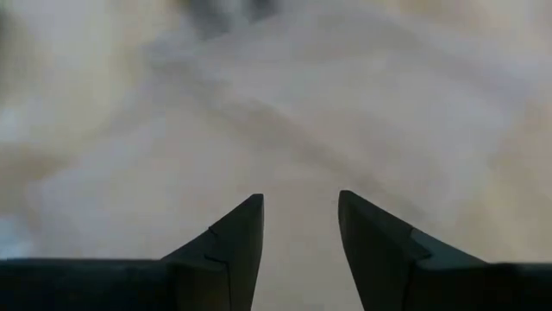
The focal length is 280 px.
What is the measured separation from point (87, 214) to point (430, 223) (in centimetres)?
21.8

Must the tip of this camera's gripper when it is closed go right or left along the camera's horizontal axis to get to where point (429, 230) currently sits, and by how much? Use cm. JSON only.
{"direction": "right", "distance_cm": 7.1}

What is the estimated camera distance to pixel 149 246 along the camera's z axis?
17.6 centimetres

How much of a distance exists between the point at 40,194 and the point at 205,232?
20.5 cm

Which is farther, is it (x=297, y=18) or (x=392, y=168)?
(x=297, y=18)

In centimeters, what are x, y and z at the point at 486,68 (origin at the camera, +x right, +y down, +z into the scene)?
(12.8, -5.5, 16.9)

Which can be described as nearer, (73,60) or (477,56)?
(477,56)

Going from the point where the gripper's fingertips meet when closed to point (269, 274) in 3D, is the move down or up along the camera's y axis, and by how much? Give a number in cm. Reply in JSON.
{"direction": "down", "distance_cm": 4.6}

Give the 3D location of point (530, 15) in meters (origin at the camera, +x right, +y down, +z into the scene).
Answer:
(0.158, -0.089, 0.174)

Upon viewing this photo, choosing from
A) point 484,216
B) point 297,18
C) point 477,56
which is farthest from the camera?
point 297,18

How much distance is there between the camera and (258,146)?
0.599 ft

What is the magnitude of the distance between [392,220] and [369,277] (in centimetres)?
1.8

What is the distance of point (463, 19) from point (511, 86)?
0.055 metres

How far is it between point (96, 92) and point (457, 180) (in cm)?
26.4

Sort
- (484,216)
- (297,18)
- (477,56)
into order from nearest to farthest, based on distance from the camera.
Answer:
(484,216) < (477,56) < (297,18)

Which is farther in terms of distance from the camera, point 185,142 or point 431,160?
point 185,142

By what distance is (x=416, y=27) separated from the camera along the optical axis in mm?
186

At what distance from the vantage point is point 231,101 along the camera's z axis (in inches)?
7.73

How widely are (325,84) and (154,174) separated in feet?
0.429

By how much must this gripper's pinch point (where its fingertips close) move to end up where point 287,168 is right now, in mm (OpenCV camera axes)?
(-4, -13, 65)

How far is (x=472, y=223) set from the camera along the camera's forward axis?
14.6 centimetres

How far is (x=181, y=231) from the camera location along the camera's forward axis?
17.5cm

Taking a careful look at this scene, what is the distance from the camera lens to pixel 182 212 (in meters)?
0.179

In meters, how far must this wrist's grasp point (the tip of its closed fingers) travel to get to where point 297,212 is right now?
0.057

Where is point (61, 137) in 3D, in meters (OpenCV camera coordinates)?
(-0.169, -0.016, 0.216)

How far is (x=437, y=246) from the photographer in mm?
64

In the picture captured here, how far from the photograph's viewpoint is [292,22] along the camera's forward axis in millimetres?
206
